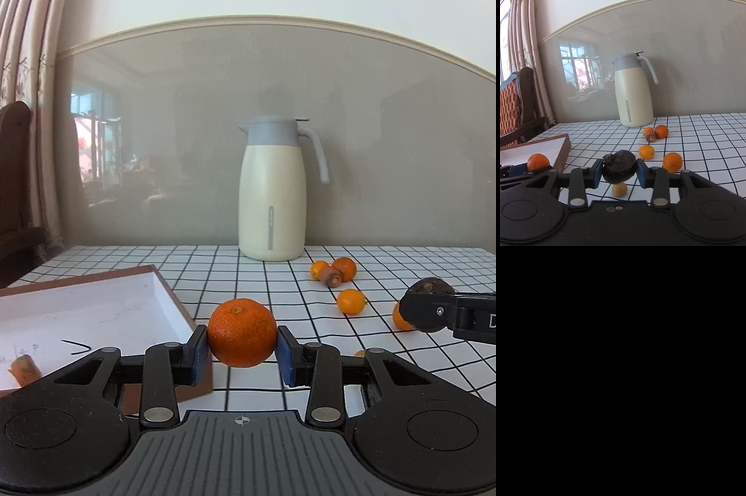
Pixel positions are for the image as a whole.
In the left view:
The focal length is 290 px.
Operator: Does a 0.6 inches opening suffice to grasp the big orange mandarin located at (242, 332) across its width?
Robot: No
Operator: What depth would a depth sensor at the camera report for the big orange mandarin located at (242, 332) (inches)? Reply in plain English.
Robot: About 5 inches.
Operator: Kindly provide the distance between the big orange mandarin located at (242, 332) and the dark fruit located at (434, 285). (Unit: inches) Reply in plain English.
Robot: The distance is about 5 inches.
